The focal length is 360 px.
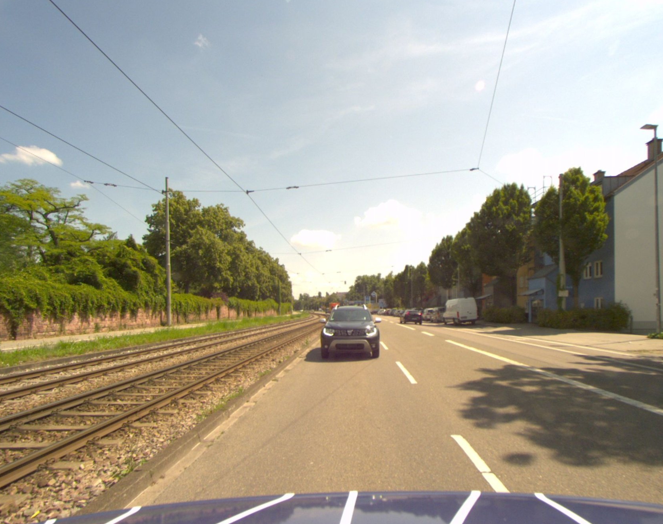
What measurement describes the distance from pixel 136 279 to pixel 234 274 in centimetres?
2286

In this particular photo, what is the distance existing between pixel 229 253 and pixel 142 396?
41.6 metres

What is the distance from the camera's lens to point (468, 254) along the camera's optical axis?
146 ft

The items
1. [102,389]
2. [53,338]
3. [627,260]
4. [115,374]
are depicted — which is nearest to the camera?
[102,389]

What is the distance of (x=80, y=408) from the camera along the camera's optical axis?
20.2 feet

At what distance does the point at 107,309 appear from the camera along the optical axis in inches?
860

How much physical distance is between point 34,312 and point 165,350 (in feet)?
22.6

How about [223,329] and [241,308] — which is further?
[241,308]

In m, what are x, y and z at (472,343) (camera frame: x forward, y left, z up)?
(15.62, -6.45, -3.67)

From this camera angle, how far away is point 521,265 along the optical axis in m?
33.0

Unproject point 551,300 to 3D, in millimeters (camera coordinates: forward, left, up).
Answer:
(27809, -17790, -3132)

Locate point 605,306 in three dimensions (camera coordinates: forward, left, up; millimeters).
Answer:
(23380, -18816, -3021)

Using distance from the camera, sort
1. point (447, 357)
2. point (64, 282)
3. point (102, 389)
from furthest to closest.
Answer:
1. point (64, 282)
2. point (447, 357)
3. point (102, 389)

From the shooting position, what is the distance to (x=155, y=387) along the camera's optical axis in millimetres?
8139

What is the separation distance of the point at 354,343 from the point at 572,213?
68.4ft

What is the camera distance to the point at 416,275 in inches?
2968

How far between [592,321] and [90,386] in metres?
27.2

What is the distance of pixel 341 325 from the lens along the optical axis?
36.2 feet

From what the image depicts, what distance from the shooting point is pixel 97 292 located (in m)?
21.2

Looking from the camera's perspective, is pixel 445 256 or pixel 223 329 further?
pixel 445 256

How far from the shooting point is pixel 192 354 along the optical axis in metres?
13.7

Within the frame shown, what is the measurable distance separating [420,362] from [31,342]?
16946 millimetres

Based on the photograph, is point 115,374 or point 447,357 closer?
point 115,374
